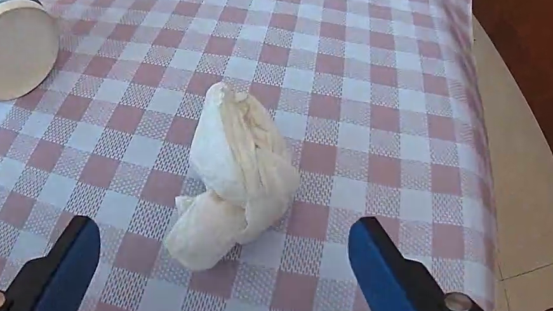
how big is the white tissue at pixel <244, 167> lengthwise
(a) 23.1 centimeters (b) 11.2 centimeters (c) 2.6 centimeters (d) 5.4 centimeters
d
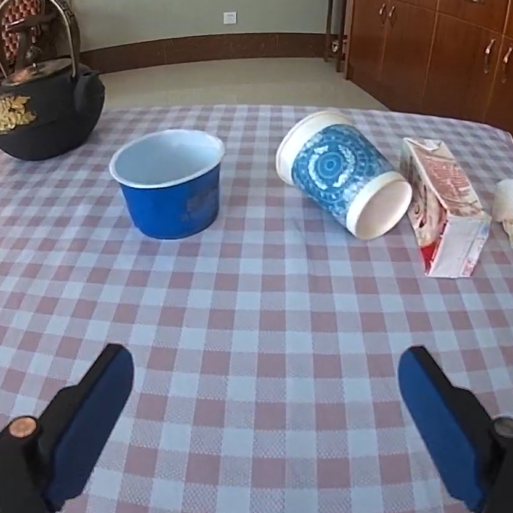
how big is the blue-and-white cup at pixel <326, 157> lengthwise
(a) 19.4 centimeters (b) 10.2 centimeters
b
